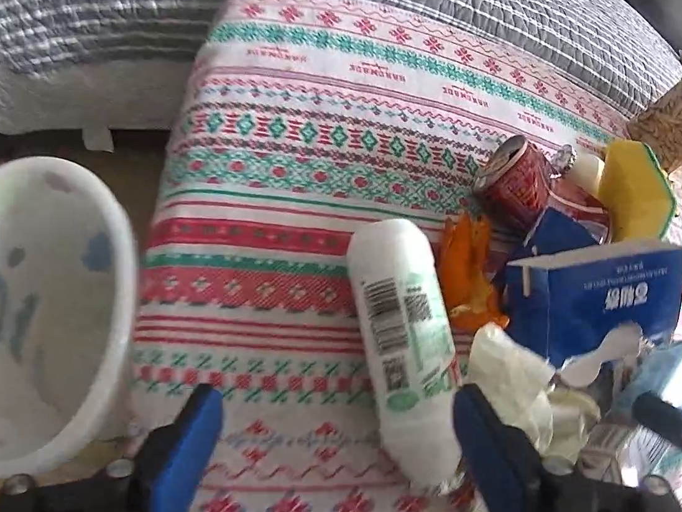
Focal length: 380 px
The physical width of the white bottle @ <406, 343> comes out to 4 centimeters.
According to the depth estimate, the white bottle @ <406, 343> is 14 centimeters from the camera.
